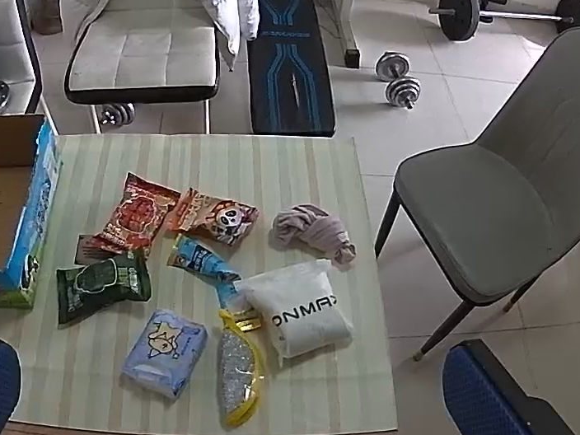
To swap the white pouch and the light blue tissue pack, which way should someone at the camera slide the light blue tissue pack, right or left?
right

If this photo were rotated 90 degrees counterclockwise, would the green bag seen at [104, 289] end up nearer the top or bottom?
bottom

